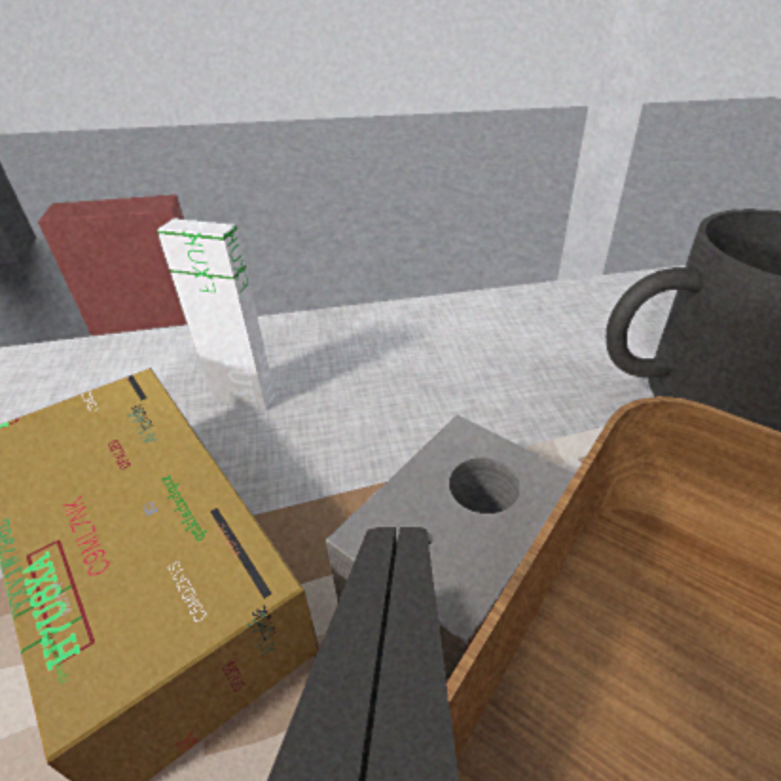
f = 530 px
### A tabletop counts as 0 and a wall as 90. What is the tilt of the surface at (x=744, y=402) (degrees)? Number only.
90

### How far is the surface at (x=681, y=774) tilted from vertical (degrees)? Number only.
90

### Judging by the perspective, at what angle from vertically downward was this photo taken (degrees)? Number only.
50

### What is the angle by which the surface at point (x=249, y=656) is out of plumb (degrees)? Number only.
0

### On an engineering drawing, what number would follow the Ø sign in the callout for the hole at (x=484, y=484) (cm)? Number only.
2.5

